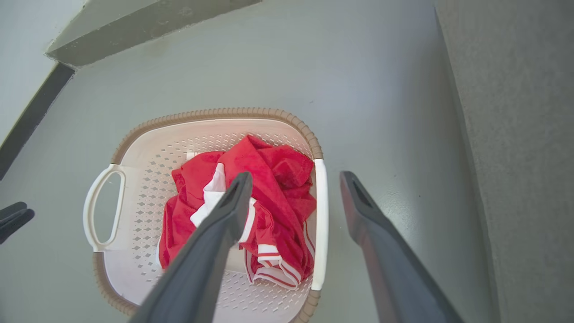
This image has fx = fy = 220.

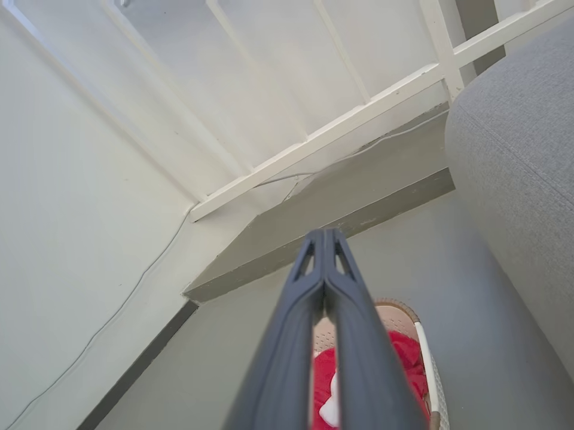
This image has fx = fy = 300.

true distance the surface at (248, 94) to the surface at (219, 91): 9.7 centimeters
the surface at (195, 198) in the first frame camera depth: 30.9 centimeters
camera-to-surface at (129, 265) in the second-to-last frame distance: 27.6 centimeters
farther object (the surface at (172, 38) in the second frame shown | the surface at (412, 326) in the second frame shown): the surface at (172, 38) in the second frame shown
